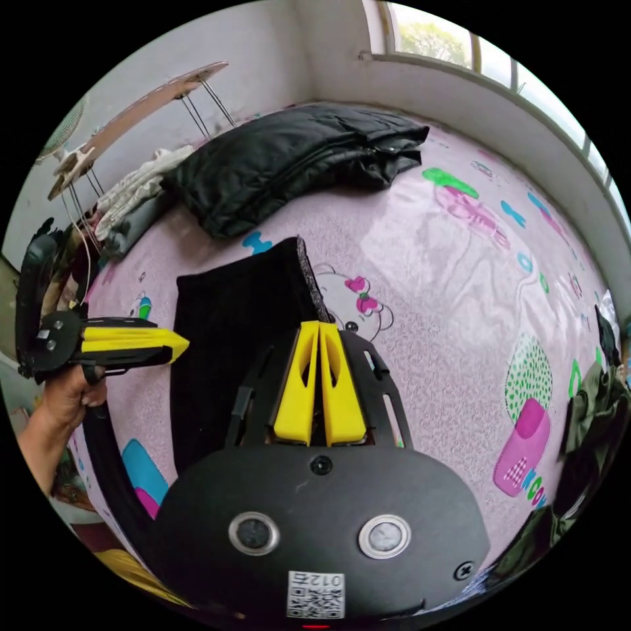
> I'm wondering how far point x=341, y=171 is from point x=271, y=269. Measure in centimeters. No need to be exact. Leave out the unit.
19
> What depth does the camera see point x=405, y=254 at? Measure in centimeters. No need to be exact. Leave out the unit.
20
> Need the closer of point x=376, y=221 and point x=262, y=320 to the camera.
point x=262, y=320
> From this vantage point, how far off is point x=271, y=269? Measure in centimeters. No need to be exact. Leave out the unit.
20
> Which of the two, point x=341, y=171 or point x=183, y=417, is further from the camera?
point x=341, y=171
> Estimate how far point x=405, y=254 lies from point x=183, y=417 in the physical scene. Measure in centimeters. No need to be exact. Leave out the unit.
32
> How far away from the viewer does point x=268, y=168 sit? Measure in centimeters. No need to be exact. Leave out the unit.
18
> How far is point x=376, y=221 away from point x=262, y=320? Measure in centimeters. No need to be exact. Leave out the unit.
20
